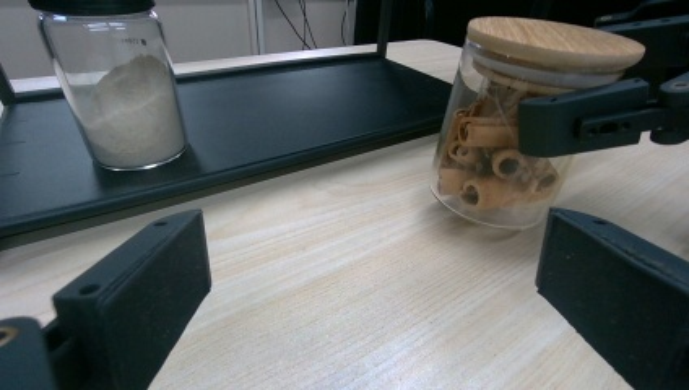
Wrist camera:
proximity winner the spot at pixel (145, 41) vs the spot at pixel (298, 43): The spot at pixel (145, 41)
closest between the spot at pixel (355, 355) and the spot at pixel (283, 36): The spot at pixel (355, 355)
measured depth of the spot at pixel (390, 142): 27.8 cm
estimated depth of the spot at pixel (332, 109): 30.7 cm
the spot at pixel (592, 169) depth: 26.7 cm
